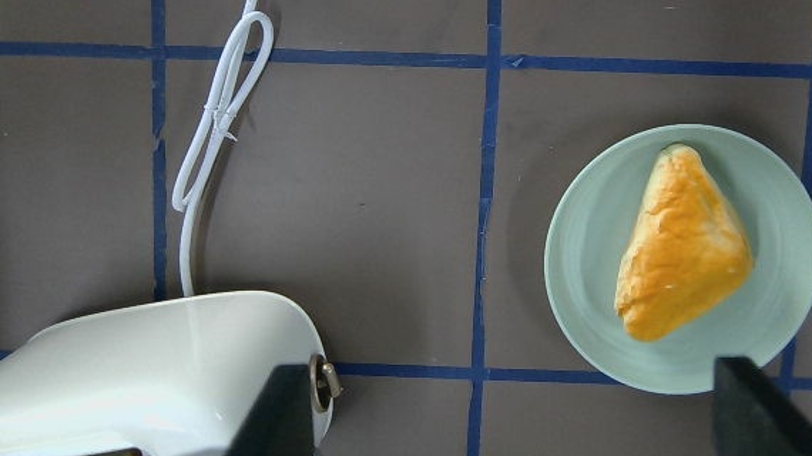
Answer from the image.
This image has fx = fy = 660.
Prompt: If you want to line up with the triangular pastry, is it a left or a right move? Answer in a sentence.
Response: That's right.

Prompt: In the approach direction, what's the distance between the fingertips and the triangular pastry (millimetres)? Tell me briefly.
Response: Roughly 280 mm ahead of the tips.

